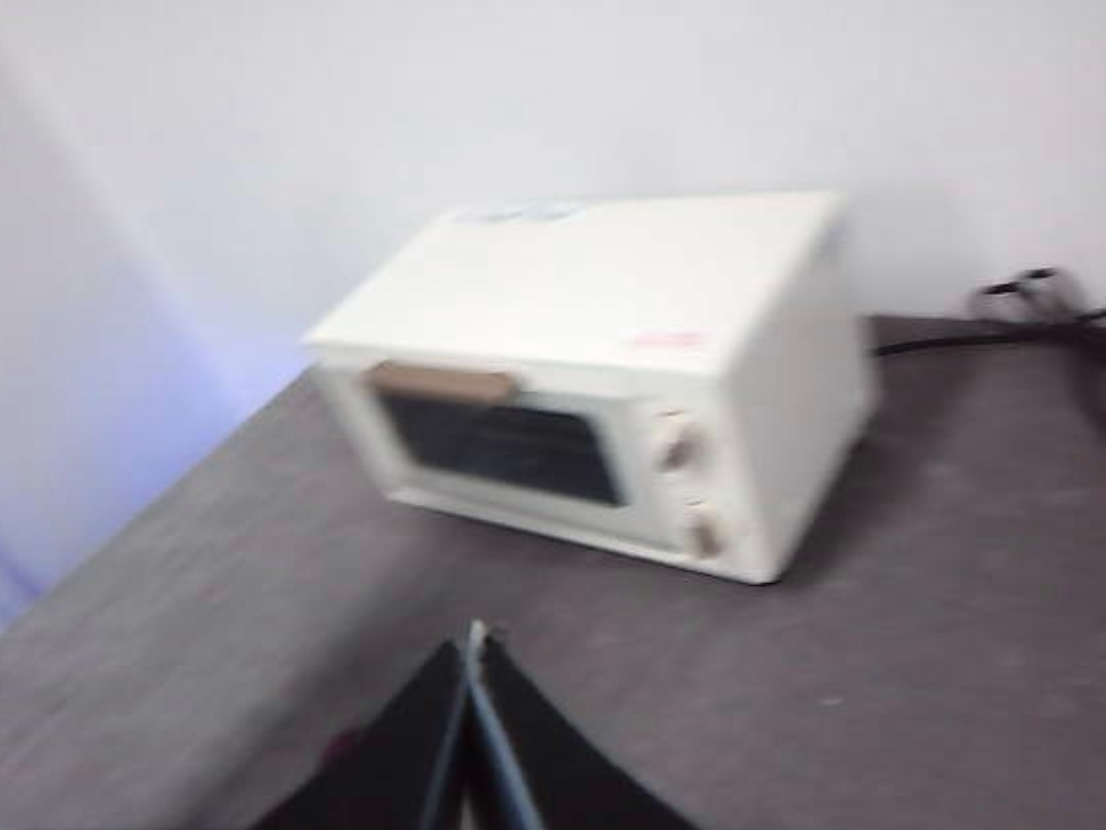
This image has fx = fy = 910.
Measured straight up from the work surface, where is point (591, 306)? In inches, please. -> 8.1 in
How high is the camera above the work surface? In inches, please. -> 19.6 in
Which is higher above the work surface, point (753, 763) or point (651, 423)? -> point (651, 423)
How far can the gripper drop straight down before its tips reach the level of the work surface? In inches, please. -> 15.9 in
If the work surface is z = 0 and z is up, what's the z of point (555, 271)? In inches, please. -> 8.1 in
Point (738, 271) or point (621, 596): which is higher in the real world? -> point (738, 271)
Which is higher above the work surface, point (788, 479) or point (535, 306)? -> point (535, 306)
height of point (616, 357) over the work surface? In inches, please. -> 8.0 in
